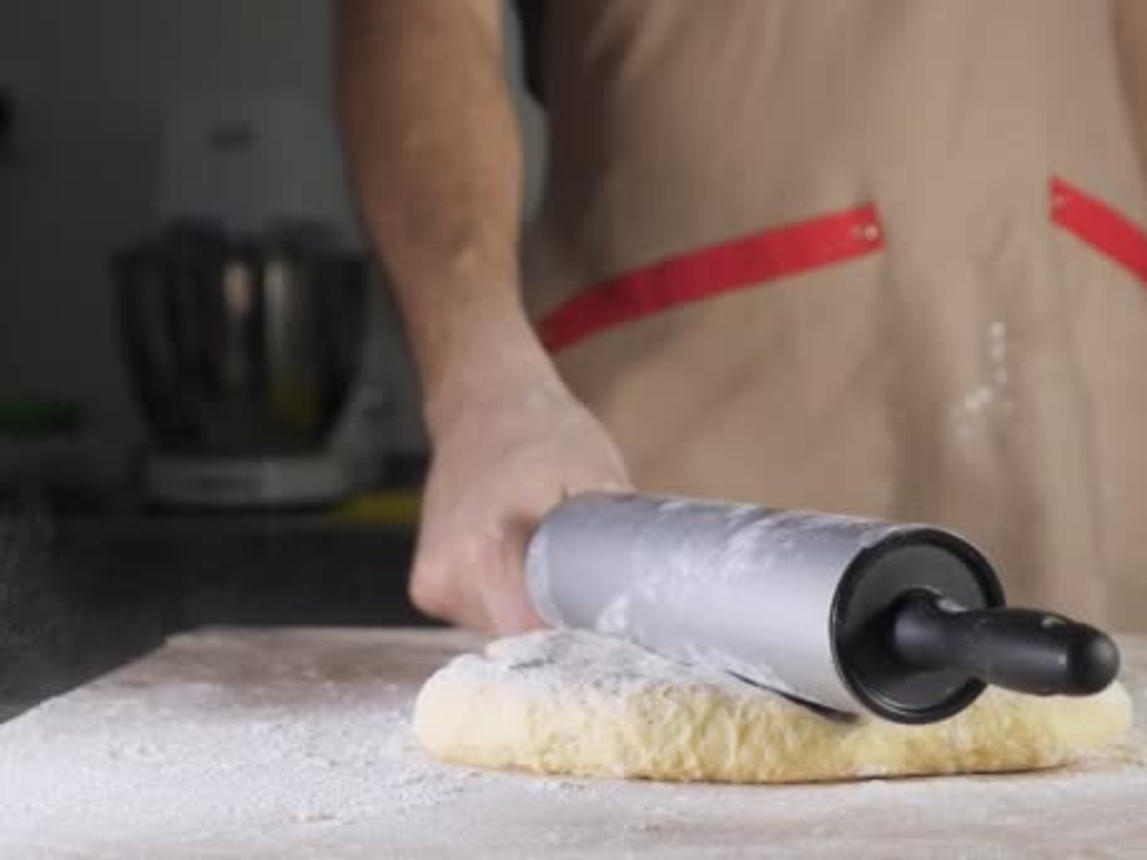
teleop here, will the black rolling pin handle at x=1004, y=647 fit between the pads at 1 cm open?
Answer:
no
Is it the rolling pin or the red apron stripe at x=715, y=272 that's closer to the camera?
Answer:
the rolling pin
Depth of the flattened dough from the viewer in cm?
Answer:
115.3 cm
